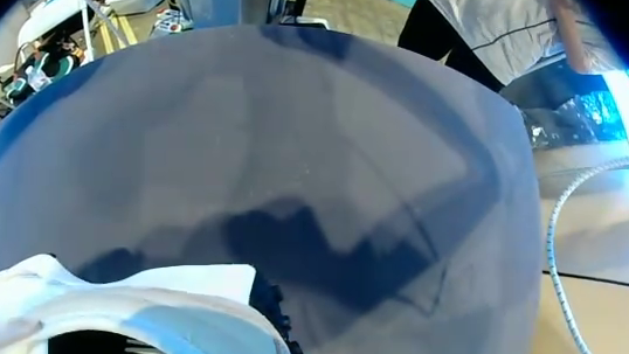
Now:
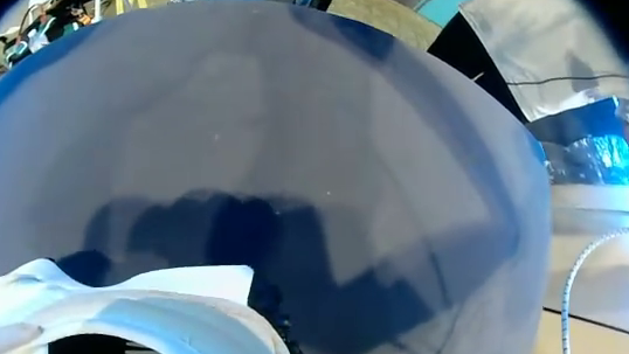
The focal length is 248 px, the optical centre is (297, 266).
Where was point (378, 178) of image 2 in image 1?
[353, 153]
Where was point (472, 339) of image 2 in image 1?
[471, 289]
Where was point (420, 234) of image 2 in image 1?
[398, 195]
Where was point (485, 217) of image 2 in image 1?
[464, 174]
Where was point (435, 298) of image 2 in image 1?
[422, 249]
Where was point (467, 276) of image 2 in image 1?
[452, 229]
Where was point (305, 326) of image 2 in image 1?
[308, 277]
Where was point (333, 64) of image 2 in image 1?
[306, 69]
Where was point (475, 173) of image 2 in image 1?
[447, 139]
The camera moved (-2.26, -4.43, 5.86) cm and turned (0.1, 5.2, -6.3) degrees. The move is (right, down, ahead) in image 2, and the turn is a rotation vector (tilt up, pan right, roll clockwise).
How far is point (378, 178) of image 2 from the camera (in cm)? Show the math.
Match in image 1: (353, 153)
Lens distortion: too large to triangulate
Estimated depth ≈ 23.6 cm
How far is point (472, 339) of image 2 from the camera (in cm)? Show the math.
Match in image 1: (471, 289)
Lens distortion: too large to triangulate
Estimated depth ≈ 30.3 cm
